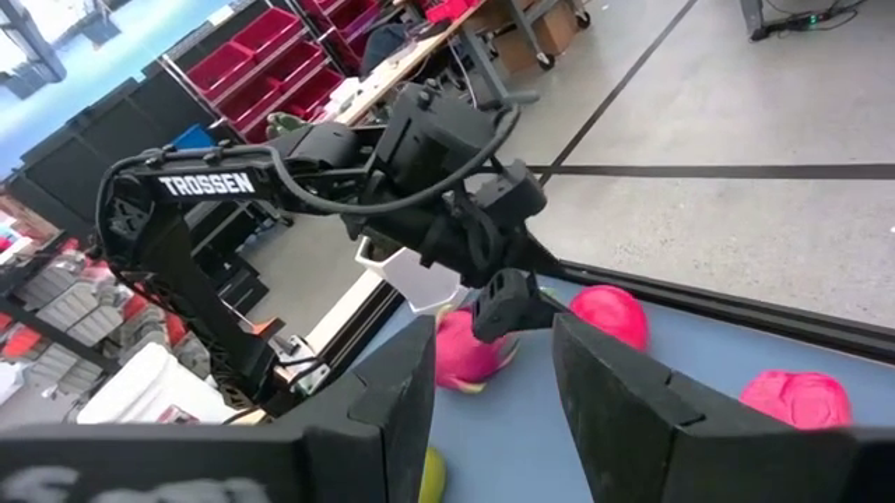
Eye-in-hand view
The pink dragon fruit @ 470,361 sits 16.3 in from the gripper's fingertips.
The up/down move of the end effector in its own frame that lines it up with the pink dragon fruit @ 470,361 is 9.3 in down.
